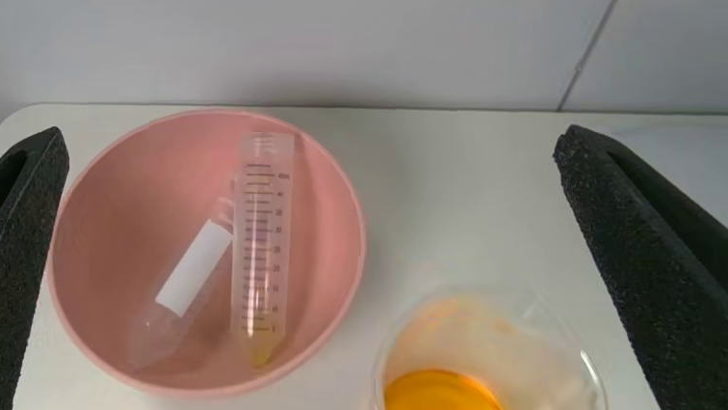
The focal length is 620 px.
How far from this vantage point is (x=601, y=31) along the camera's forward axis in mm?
378

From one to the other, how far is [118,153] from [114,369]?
11.5 centimetres

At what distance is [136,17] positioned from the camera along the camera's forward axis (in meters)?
0.34

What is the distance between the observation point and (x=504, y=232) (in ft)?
1.26

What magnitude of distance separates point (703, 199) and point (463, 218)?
0.14 metres

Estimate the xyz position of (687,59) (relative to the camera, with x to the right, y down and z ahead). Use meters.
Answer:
(0.190, -0.088, 0.399)

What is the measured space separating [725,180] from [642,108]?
0.217 feet

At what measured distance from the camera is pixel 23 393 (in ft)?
1.04

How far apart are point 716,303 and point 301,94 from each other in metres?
0.35

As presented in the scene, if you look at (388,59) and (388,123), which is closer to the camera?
(388,59)

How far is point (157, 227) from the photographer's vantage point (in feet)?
1.12

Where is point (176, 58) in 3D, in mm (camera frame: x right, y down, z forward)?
(-118, -92, 375)

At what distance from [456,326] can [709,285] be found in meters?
0.20

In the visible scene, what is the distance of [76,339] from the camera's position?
0.830ft

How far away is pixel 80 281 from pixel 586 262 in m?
0.28

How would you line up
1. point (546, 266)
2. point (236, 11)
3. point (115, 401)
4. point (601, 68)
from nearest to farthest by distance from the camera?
point (115, 401) → point (236, 11) → point (546, 266) → point (601, 68)

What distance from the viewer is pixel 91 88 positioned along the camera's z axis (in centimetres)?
39.4

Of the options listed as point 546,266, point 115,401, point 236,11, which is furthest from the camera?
point 546,266

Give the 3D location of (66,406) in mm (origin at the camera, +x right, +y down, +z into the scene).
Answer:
(-157, 107, 315)

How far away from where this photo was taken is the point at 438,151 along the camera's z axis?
412mm

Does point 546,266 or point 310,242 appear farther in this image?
point 546,266

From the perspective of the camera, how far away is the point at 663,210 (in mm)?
104
